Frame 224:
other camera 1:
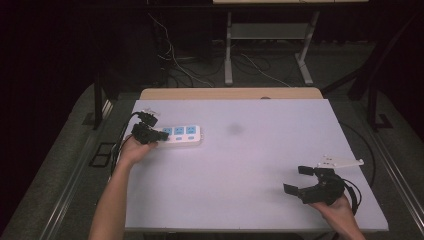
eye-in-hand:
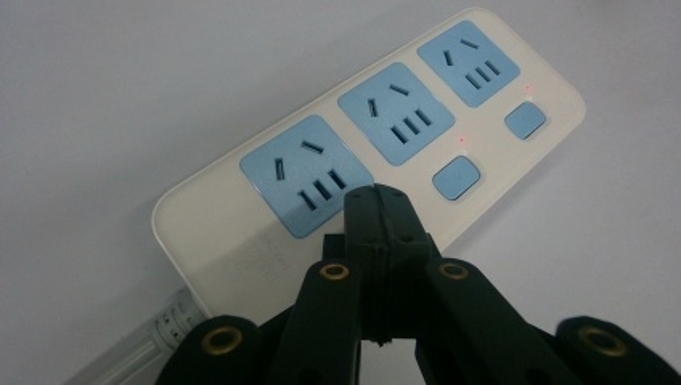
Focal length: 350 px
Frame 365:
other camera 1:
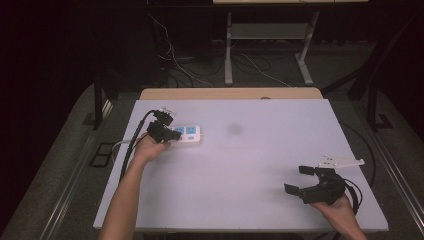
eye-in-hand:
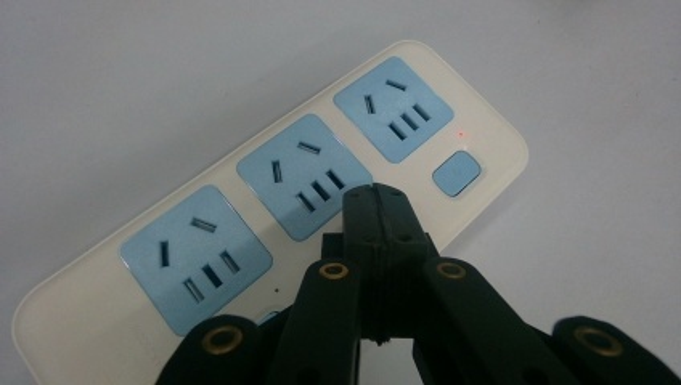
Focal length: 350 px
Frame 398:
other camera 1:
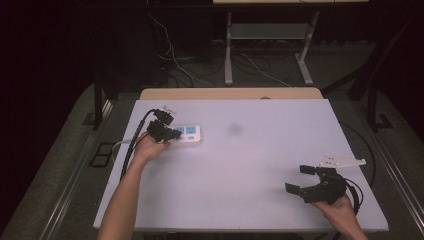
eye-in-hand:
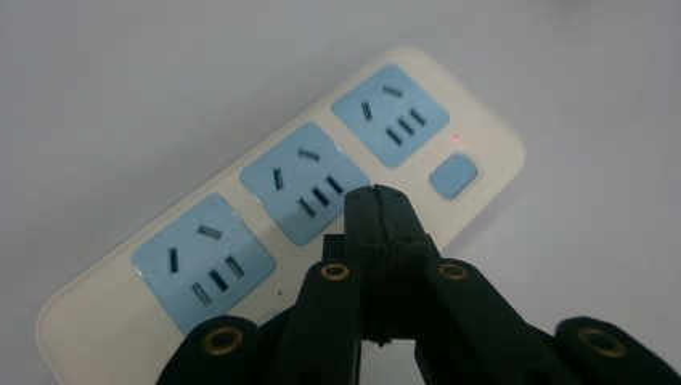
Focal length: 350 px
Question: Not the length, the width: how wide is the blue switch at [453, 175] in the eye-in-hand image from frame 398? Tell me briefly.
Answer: That'd be about 12 mm.

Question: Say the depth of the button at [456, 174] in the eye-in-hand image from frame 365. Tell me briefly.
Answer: The camera is 122 mm from the button at [456, 174] in the eye-in-hand image from frame 365.

